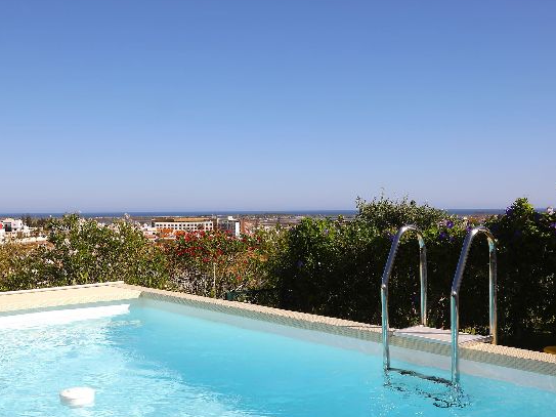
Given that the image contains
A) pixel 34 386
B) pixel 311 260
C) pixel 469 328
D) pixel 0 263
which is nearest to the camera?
pixel 34 386

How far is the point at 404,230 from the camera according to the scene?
5.04 m

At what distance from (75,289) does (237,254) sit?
277cm

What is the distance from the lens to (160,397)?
550 cm

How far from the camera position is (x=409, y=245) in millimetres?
7736

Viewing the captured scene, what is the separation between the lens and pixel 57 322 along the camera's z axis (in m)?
8.37

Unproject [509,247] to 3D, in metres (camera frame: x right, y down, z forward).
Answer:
(2.33, 0.39, 6.91)

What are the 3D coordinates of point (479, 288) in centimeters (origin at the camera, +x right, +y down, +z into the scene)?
(213, 85, 723)

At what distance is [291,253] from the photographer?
30.5 feet

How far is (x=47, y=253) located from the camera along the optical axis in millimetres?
10522

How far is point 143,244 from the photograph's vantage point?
431 inches

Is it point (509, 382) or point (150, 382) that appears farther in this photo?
point (150, 382)

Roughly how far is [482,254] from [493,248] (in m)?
2.29

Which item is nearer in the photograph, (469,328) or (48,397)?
(48,397)

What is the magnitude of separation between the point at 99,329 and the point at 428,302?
3.85 m

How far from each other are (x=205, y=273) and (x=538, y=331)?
5.62 metres

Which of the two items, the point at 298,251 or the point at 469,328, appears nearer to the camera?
the point at 469,328

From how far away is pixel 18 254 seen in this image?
1173 centimetres

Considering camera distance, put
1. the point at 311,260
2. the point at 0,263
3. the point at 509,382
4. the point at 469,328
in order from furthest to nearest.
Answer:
the point at 0,263, the point at 311,260, the point at 469,328, the point at 509,382

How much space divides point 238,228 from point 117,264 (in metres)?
2.09

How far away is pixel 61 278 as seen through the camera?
10499mm

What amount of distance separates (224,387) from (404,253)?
3.01 m

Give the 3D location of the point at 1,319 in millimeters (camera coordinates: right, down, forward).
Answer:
(-3279, 1312, 8005)
